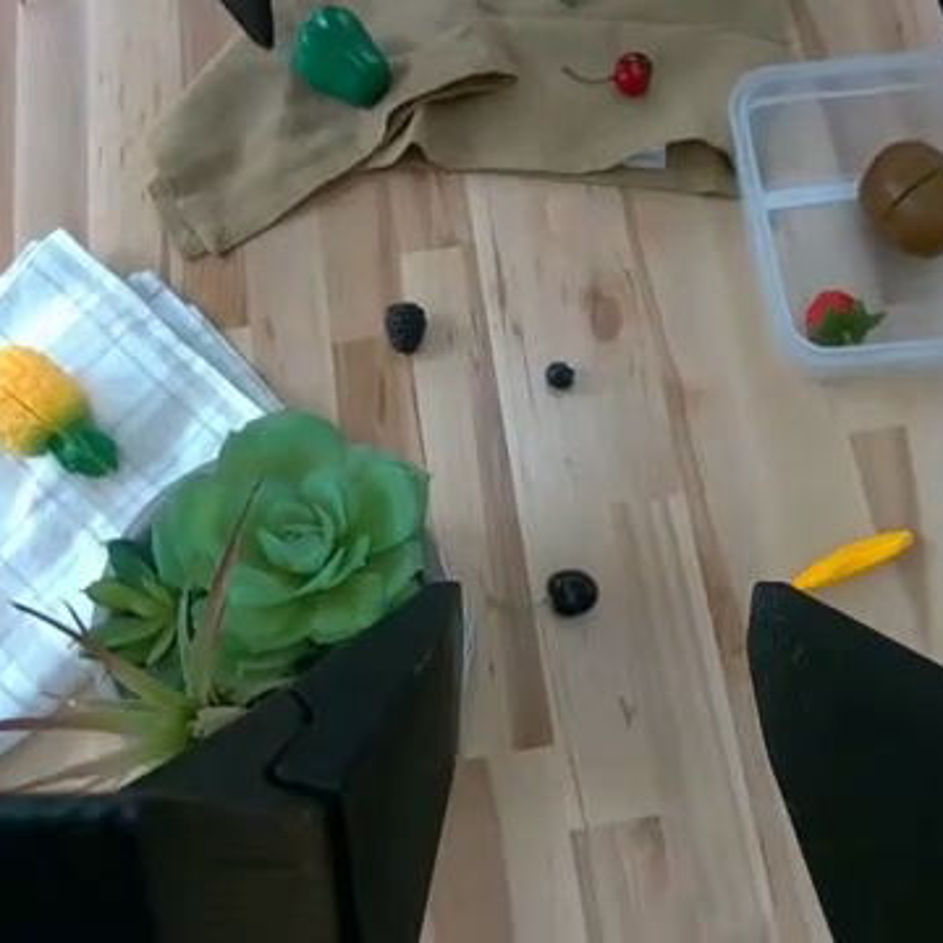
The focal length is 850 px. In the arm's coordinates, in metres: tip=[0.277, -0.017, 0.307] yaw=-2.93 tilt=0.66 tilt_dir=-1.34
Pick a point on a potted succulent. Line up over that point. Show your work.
Potted succulent: pixel (281, 535)
Spot straight below the gripper: (580, 720)
Gap right in the image ≈ -0.104 m
Gap up in the image ≈ 0.055 m
Image right, in the arm's axes = (cos(yaw), sin(yaw)) = (cos(-2.93), sin(-2.93)) = (-0.978, -0.210)
Image up, in the arm's axes = (-sin(yaw), cos(yaw)) = (0.210, -0.978)
Move = gap right × image right + gap up × image up = -0.104 × (-0.978, -0.210) + 0.055 × (0.210, -0.978) = (0.113, -0.032) m
New position = tip + move = (0.277, -0.017) + (0.113, -0.032) = (0.390, -0.049) m
Length of the move = √(0.113² + (-0.032)²) = 0.117 m
Lined up already (within 0.02 m)? 0.117 ≥ 0.02, so no
